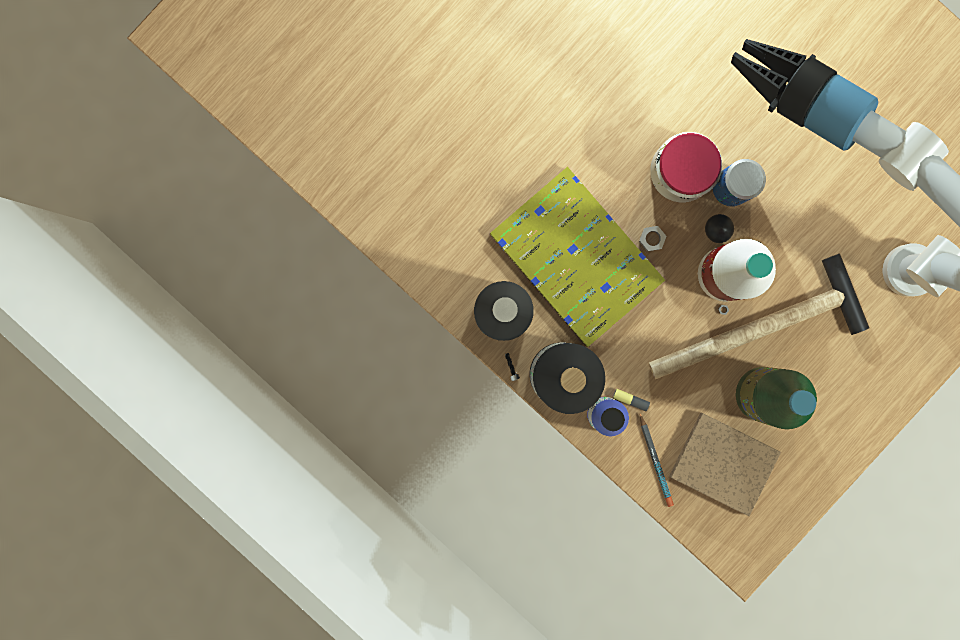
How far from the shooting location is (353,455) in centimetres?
311.3

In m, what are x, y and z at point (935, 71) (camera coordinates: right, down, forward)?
(0.629, -0.343, 2.401)

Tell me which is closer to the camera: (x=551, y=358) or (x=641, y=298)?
(x=551, y=358)

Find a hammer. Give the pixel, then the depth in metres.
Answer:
(775, 322), 2.373 metres

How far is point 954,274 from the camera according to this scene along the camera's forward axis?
7.074 feet

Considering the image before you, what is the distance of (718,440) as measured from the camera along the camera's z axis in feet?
7.783

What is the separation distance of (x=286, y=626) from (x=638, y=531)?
65.2 cm

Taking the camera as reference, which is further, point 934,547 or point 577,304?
point 934,547

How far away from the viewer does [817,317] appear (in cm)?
239.8

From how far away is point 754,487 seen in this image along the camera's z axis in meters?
2.372

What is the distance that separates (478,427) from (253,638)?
55.1 centimetres

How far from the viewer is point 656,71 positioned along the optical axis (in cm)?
240.1

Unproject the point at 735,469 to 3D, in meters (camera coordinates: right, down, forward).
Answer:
(0.348, 0.204, 2.372)

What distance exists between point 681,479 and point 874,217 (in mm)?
450

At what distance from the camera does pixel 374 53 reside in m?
2.401

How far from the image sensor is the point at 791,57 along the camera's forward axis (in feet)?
6.816

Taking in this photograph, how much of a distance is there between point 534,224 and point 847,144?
49.8 centimetres

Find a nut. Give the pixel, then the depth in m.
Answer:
(646, 244), 2.382 m

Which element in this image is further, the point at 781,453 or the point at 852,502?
the point at 852,502
